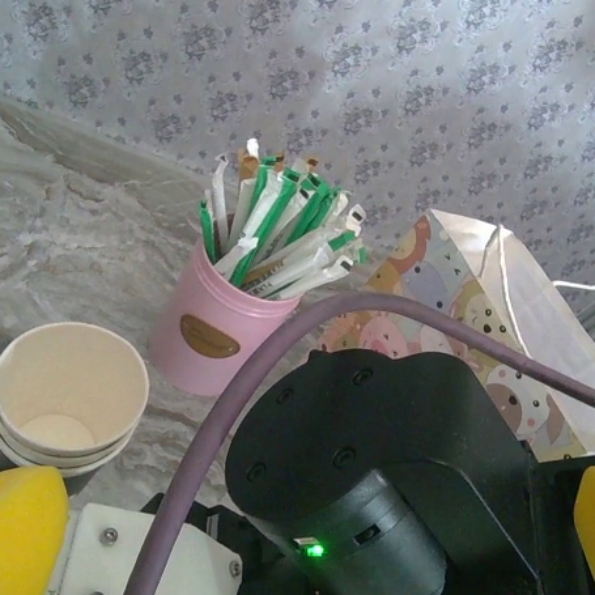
(1) After going 50 cm forward, am I still short of the cartoon bag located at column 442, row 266?
[A] Yes [B] No
Solution: B
(2) Would the gripper have to move left or right to meet the cartoon bag?
[A] left [B] right
Solution: B
